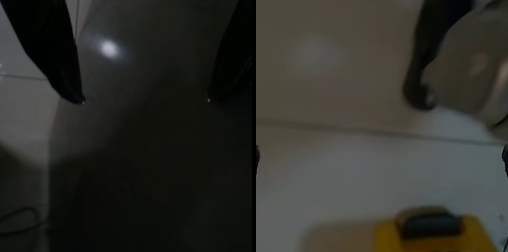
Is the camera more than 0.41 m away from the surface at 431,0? Yes.
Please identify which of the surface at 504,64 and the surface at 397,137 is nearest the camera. surface at 504,64
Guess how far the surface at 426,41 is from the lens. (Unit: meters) 0.570
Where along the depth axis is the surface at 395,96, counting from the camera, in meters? 0.618
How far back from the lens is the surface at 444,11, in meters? 0.558
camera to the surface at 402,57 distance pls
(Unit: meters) 0.597
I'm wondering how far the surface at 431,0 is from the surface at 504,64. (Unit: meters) 0.352
